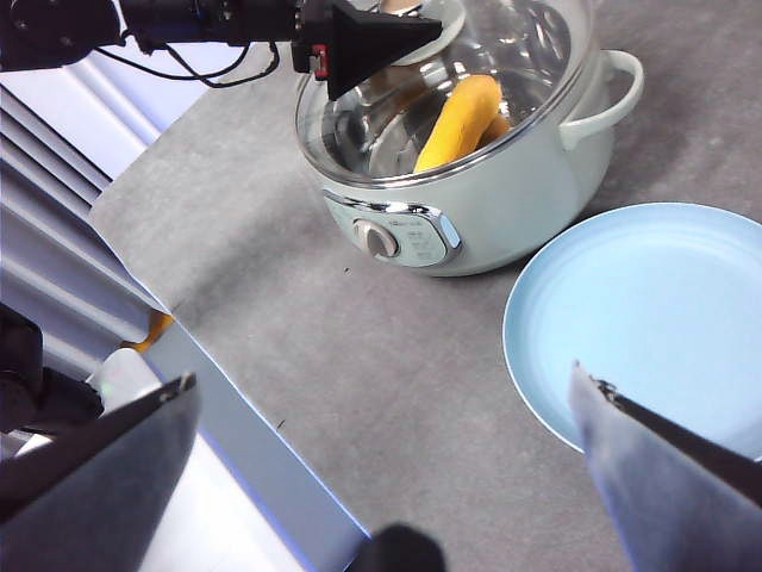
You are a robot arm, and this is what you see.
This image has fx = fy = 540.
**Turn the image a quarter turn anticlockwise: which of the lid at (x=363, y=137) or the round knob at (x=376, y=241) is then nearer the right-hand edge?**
the round knob

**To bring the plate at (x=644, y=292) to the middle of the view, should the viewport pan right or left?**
right

